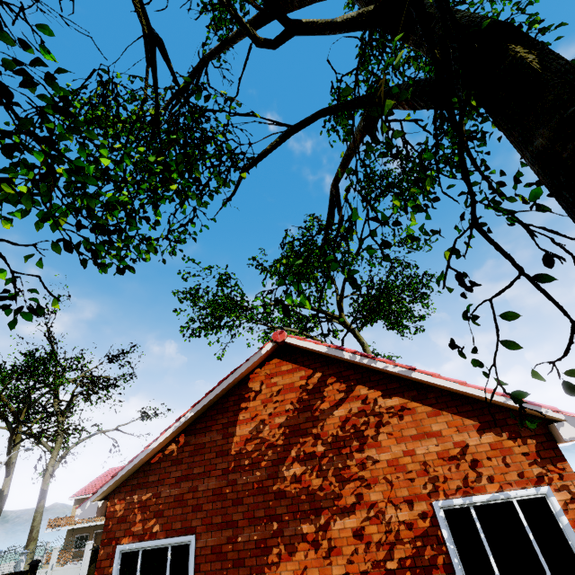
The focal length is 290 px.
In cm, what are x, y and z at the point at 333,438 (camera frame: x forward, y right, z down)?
(650, 105, 342)

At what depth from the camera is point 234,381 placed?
7730 mm

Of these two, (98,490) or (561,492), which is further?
(98,490)

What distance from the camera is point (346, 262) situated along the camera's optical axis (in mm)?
2744

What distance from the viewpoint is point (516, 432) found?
564 centimetres

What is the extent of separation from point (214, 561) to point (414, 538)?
4043mm

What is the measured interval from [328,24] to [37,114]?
5.57 m

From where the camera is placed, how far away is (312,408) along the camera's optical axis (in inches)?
275

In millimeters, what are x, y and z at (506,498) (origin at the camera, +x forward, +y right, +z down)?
(5184, 3944, 3799)

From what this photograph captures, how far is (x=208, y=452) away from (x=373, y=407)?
4.18 meters

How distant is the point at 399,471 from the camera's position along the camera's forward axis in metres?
5.85

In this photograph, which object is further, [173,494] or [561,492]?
[173,494]

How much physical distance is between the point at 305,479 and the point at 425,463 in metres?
2.50

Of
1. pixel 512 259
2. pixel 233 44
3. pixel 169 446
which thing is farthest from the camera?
pixel 233 44

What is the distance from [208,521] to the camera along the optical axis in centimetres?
635

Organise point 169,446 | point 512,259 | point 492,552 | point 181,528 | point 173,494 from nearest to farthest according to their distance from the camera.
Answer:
point 512,259 → point 492,552 → point 181,528 → point 173,494 → point 169,446

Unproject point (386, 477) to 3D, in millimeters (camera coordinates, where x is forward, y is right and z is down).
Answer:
(5852, 2021, 3868)

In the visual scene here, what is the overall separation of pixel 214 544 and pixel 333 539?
2.57 metres

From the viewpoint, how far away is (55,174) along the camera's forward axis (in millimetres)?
2166

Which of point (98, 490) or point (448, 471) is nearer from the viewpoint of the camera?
point (448, 471)

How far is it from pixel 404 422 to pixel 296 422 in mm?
2435

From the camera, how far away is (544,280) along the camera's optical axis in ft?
5.41

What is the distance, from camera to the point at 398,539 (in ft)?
17.4
